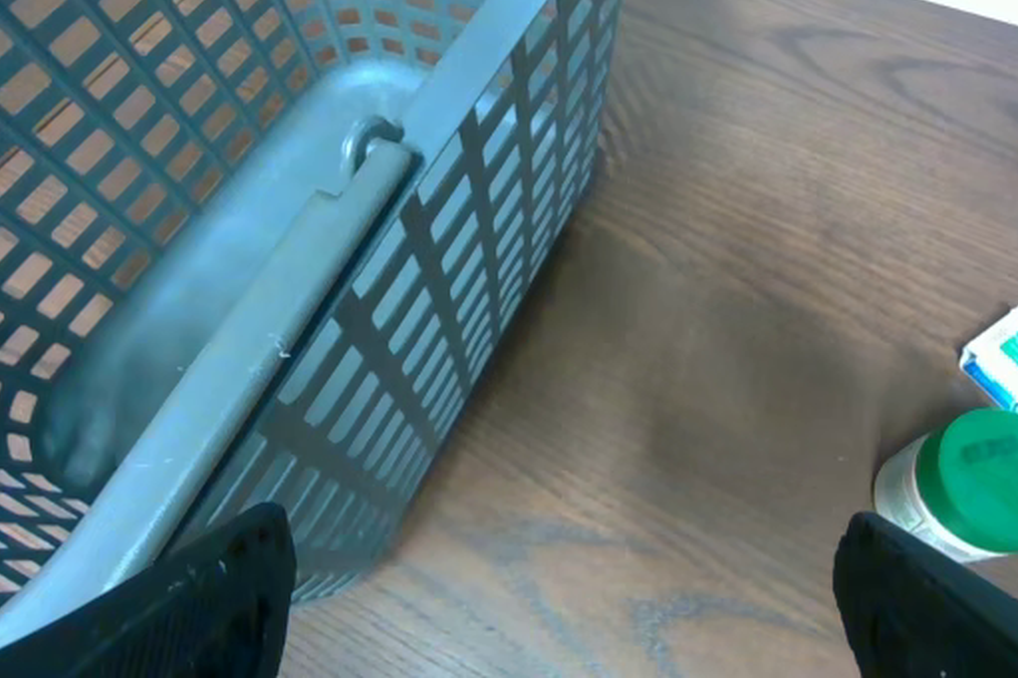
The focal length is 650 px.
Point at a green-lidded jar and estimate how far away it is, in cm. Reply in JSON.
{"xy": [981, 489], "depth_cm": 29.9}
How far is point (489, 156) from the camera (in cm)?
23.5
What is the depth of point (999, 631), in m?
0.062
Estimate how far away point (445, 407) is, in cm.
33.1
